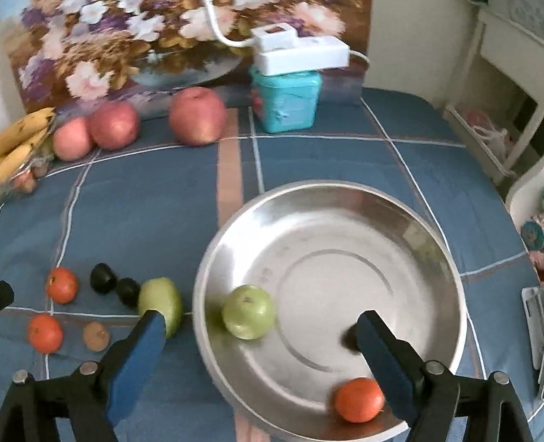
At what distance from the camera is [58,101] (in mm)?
294

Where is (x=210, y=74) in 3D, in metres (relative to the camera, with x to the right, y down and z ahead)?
(-0.086, -0.216, 0.337)

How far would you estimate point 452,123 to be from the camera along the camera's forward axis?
0.453 metres

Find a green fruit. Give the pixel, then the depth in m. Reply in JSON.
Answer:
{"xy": [248, 311], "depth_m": 0.164}

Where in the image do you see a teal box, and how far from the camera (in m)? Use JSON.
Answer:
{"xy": [286, 101], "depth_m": 0.303}

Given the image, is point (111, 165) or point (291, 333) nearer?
point (291, 333)

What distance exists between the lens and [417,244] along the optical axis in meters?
0.230

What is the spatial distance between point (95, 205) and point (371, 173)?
0.335 meters

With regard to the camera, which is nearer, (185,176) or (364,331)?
(364,331)

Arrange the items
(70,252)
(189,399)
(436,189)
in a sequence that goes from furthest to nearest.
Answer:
(436,189) > (70,252) > (189,399)

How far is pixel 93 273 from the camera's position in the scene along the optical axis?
0.200 meters

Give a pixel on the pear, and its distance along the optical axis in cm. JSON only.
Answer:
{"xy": [161, 301], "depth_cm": 17.8}

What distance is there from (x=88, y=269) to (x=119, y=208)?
0.255ft

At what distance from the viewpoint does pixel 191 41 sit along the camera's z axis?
29.5 centimetres

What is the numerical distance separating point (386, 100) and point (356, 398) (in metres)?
0.476

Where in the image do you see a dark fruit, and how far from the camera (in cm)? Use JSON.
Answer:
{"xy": [349, 338], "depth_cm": 19.7}

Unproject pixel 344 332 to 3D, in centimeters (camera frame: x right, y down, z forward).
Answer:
(6.2, 9.2, 20.0)

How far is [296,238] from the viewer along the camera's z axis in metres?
0.248

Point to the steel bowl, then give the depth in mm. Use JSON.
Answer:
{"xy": [420, 225], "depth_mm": 227}

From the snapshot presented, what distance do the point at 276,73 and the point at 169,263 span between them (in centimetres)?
24.1

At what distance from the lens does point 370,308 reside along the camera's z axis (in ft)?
0.698

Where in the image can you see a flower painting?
[157,19]

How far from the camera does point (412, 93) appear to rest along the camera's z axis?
0.463 meters
